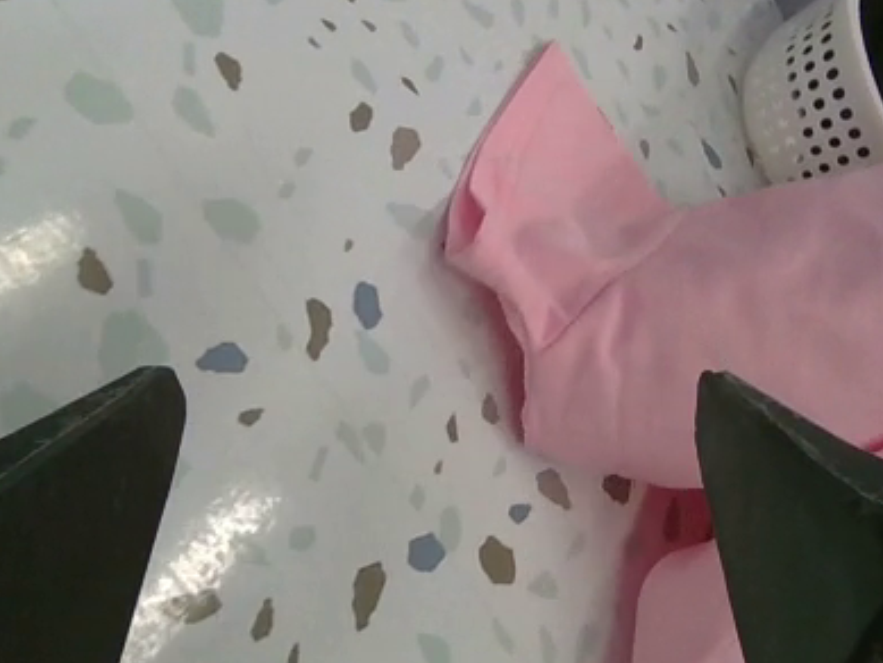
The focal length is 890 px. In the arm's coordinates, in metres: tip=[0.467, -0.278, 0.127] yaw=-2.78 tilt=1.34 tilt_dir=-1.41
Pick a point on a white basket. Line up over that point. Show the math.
White basket: pixel (816, 114)
Where the gripper would land: (146, 473)
Error right in the picture ≈ 0.333 m
Error up in the picture ≈ 0.233 m
Picture right, in the arm's axes = (cos(yaw), sin(yaw)) = (cos(-2.78), sin(-2.78)) = (-0.935, -0.354)
Picture up, in the arm's axes = (-sin(yaw), cos(yaw)) = (0.354, -0.935)
Move = error right × picture right + error up × picture up = 0.333 × (-0.935, -0.354) + 0.233 × (0.354, -0.935) = (-0.229, -0.336) m
Target = tip + move = (0.467, -0.278) + (-0.229, -0.336) = (0.238, -0.614) m
Distance to move = √((-0.229)² + (-0.336)²) = 0.407 m
Already lined up (within 0.02 m)? 0.407 ≥ 0.02, so no
